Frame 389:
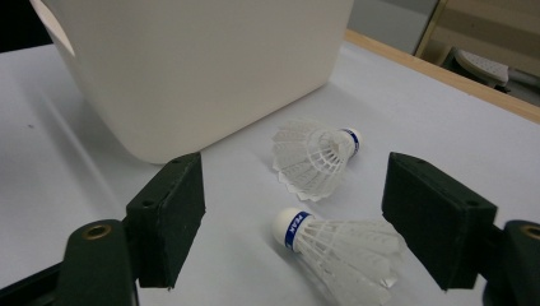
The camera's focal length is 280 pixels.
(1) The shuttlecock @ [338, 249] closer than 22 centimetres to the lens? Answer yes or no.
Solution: yes
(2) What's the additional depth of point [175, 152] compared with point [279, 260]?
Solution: 3.8 centimetres more distance.
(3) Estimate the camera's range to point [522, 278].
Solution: Its depth is about 5.3 centimetres.
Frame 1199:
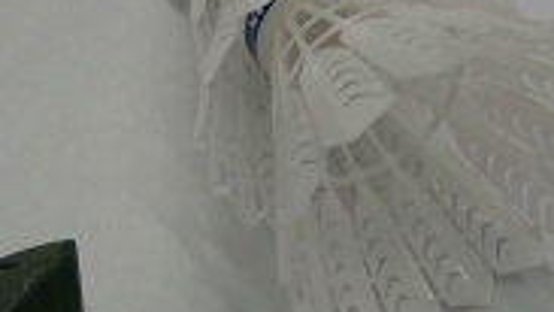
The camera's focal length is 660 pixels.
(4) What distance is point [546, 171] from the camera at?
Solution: Estimated at 11.7 centimetres.
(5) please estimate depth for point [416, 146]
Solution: 14.0 centimetres, roughly.
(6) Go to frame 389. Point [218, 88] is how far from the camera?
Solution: About 20.4 centimetres from the camera.
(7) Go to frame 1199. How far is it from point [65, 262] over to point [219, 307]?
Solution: approx 4.7 centimetres
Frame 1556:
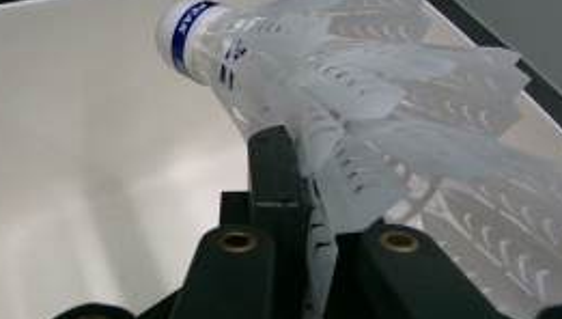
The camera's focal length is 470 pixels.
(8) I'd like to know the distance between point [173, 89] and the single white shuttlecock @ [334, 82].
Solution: They're about 16.7 centimetres apart.
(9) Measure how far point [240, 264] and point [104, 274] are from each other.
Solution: roughly 22.9 centimetres
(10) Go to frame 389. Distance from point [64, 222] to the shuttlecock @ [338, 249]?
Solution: About 18.2 centimetres, straight-line.
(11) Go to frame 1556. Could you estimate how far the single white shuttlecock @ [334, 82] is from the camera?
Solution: 12.4 centimetres, roughly.
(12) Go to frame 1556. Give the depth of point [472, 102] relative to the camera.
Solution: I'd say 14.5 centimetres.
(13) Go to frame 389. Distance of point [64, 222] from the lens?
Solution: Depth: 18.8 centimetres.
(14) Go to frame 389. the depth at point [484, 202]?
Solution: It's 6.8 centimetres away.
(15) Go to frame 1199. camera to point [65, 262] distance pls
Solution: Roughly 8.6 centimetres from the viewpoint.
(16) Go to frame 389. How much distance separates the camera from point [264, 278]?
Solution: Close to 17.1 centimetres.
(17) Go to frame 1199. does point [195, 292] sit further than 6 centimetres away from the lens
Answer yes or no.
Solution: yes
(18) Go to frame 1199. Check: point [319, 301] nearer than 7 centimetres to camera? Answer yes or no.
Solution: no
